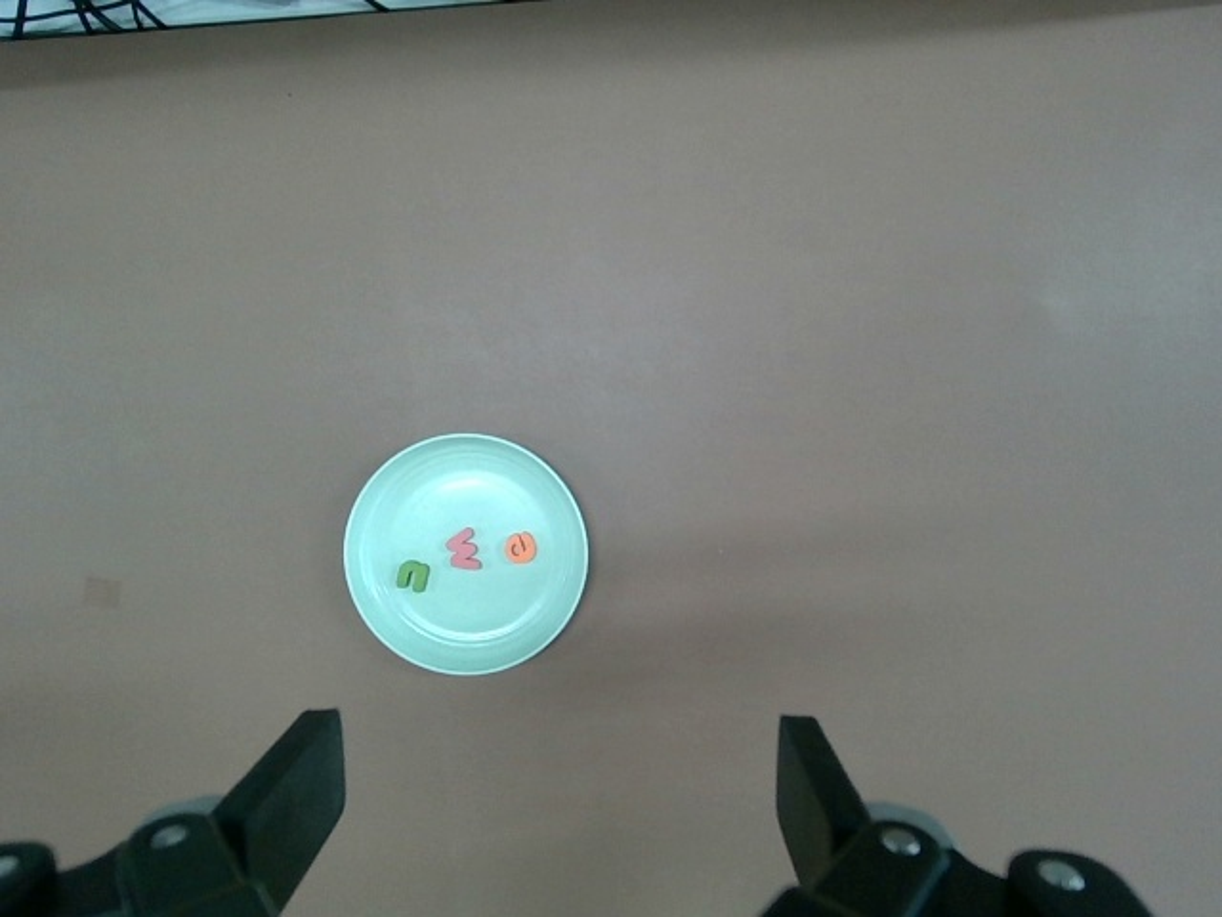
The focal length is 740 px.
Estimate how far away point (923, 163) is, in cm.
62.1
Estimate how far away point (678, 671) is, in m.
0.635
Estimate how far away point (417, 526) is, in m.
0.620
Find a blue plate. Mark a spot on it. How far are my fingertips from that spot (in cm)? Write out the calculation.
Where the fingertips would meet: pixel (567, 730), depth ≈ 16.4 cm
Blue plate: pixel (464, 539), depth ≈ 62.1 cm
Ahead = object depth - fingertip depth = 62.1 - 16.4 = 45.7 cm
Right of the fingertips ≈ -11.6 cm
Down from the fingertips ≈ 0.6 cm
Distance = √(ahead² + right² + down²) = √(45.7² + (-11.6)² + 0.6²) = 47.2 cm
